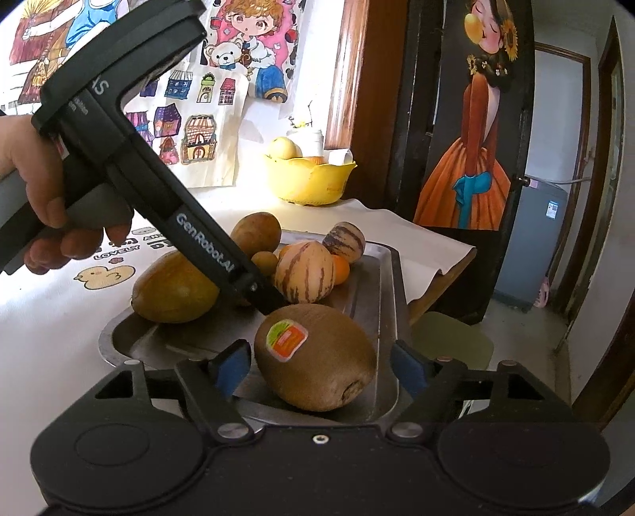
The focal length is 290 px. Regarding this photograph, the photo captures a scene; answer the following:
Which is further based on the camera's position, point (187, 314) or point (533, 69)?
point (533, 69)

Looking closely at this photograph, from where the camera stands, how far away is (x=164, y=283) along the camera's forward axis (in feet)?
0.592

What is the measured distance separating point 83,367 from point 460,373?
0.689 ft

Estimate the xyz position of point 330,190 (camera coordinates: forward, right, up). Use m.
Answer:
(0.599, 0.020, 0.170)

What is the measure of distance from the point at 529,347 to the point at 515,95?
4.227 ft

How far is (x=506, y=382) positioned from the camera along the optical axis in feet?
0.223

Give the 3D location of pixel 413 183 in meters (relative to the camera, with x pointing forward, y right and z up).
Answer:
(0.899, 0.301, 0.288)

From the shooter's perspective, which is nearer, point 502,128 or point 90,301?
point 90,301

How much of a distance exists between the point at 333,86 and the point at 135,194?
2.333ft

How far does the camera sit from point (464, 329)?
0.723 metres

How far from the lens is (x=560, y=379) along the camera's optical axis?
39.26 inches

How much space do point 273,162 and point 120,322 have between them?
1.549 ft

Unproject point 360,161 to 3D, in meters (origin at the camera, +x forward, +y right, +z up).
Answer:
(0.734, 0.105, 0.292)

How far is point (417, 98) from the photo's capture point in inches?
30.28

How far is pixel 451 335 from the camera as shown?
2.272ft

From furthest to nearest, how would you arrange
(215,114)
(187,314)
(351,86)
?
(351,86) > (215,114) > (187,314)

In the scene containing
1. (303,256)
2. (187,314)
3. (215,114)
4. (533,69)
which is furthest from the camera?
(533,69)

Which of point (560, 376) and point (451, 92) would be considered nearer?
point (451, 92)

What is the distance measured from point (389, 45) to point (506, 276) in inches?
61.45

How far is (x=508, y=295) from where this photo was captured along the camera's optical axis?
166.9cm

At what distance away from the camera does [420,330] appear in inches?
27.61

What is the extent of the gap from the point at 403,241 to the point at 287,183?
26.1 cm

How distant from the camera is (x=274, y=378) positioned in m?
0.121
